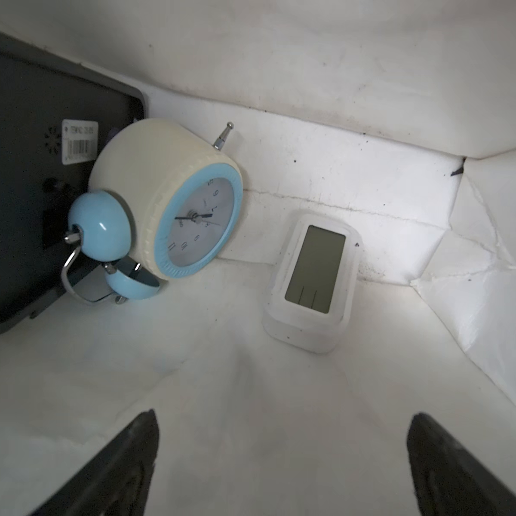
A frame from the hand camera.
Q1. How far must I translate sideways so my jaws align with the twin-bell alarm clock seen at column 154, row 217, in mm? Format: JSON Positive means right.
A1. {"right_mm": -65}

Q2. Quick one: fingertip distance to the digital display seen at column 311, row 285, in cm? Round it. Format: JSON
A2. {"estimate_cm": 10}

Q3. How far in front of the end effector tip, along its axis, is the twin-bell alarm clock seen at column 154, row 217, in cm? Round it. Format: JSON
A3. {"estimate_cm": 8}

